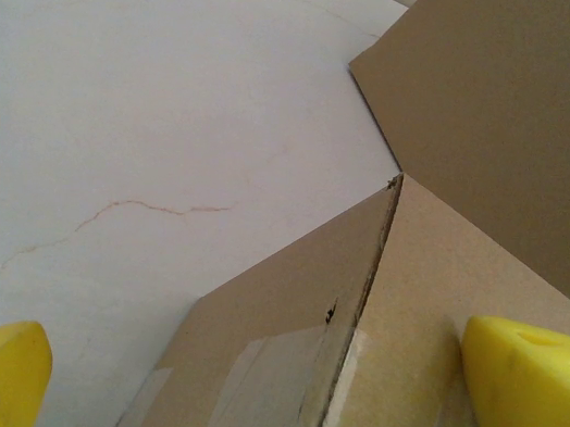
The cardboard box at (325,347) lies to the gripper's right.
